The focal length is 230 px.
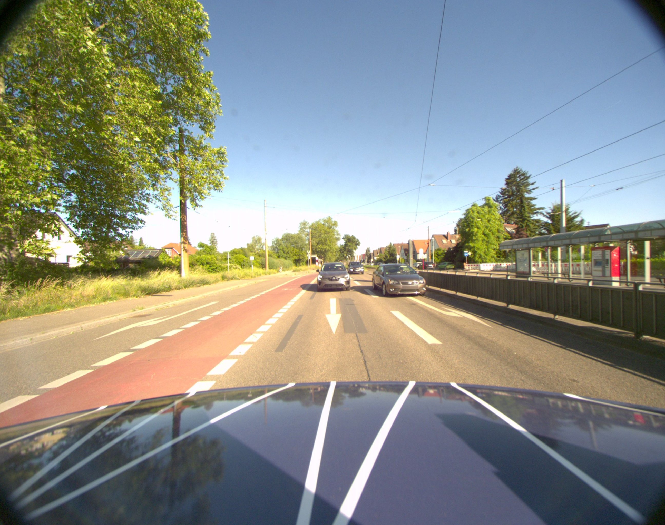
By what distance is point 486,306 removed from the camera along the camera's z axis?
24.9ft

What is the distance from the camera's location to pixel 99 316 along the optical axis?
766cm

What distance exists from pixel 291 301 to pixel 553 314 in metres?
8.57

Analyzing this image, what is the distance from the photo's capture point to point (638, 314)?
3.81 meters

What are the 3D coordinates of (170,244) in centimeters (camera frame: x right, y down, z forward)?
(-4496, -559, 6450)

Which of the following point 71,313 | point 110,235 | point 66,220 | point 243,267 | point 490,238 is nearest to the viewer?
point 71,313

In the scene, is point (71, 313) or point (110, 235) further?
point (110, 235)

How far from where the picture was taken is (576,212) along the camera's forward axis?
1782 inches

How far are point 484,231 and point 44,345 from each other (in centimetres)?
4808

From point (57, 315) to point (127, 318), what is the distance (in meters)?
2.32

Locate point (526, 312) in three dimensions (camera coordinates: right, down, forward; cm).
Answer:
(498, 121, 604)

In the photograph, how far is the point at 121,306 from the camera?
9208mm

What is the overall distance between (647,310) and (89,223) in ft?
75.7

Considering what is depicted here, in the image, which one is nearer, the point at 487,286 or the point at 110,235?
the point at 487,286

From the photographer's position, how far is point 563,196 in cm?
2609

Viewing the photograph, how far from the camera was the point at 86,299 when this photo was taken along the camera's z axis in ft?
28.7

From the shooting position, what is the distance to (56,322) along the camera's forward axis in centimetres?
681

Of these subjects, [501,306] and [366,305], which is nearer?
[501,306]

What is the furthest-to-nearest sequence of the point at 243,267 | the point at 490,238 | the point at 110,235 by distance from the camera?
the point at 490,238 > the point at 243,267 > the point at 110,235

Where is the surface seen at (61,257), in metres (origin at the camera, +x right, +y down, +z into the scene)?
(-34.79, -0.99, 29.81)

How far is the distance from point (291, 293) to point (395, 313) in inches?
275

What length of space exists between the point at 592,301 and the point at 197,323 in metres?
9.43

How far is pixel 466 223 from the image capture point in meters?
40.4
